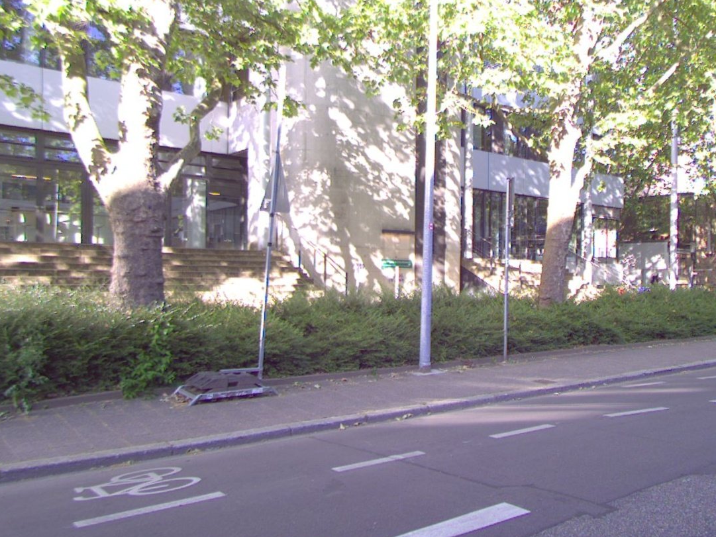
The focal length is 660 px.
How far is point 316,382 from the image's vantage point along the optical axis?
9.14 metres

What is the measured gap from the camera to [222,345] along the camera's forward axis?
8.91 m

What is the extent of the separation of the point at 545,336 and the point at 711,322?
6933 millimetres

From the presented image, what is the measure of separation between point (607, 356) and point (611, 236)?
25.4m

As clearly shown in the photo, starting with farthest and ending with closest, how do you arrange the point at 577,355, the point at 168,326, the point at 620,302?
1. the point at 620,302
2. the point at 577,355
3. the point at 168,326

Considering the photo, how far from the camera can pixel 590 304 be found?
46.1ft

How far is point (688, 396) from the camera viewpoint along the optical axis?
8526mm

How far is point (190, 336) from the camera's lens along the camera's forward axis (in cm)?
853

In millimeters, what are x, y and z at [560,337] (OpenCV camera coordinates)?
(4066, 1323, 12872)

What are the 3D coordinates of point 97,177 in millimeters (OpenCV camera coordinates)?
(-3377, -1137, 8891)

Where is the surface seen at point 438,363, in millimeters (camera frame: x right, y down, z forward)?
(1341, 1519, 10858)

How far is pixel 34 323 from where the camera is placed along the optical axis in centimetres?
743

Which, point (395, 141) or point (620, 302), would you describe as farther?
point (395, 141)

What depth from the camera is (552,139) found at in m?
13.6

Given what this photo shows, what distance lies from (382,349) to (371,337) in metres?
0.35

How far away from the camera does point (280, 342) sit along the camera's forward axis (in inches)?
361

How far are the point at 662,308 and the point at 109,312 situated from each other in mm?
13502

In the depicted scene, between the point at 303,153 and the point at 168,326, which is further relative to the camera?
the point at 303,153

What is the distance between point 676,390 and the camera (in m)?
9.15

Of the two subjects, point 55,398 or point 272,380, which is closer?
point 55,398

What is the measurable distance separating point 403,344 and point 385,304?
1.90m

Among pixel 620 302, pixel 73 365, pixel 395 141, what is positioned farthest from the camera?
pixel 395 141

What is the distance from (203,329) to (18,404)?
2.47 meters
